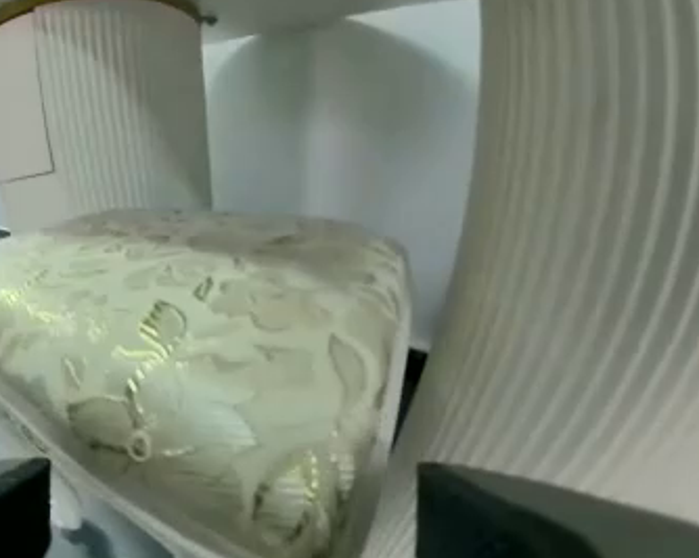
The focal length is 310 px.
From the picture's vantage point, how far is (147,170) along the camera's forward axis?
0.368 m

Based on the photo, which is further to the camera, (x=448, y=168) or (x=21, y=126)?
(x=448, y=168)

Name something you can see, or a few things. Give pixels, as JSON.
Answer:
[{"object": "stool", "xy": [185, 354]}]

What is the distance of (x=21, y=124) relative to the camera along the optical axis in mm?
238

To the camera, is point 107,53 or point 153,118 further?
point 153,118

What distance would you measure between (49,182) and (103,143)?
0.309ft

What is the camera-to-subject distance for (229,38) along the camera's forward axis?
58.6 cm

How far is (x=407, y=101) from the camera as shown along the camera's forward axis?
1.892 ft

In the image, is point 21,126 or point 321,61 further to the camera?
point 321,61

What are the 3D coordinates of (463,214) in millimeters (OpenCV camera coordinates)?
(215, -120, 618)

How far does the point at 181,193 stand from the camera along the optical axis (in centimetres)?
43.2

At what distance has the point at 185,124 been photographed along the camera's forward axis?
413mm

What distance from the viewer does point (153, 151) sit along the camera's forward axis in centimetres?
36.8

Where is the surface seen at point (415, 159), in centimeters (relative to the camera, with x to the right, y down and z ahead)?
(13.0, -22.1, 61.1)

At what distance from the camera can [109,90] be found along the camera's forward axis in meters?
0.290

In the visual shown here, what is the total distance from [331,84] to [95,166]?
0.473 metres

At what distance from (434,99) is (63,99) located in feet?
1.916

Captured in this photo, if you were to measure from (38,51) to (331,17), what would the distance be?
497 millimetres
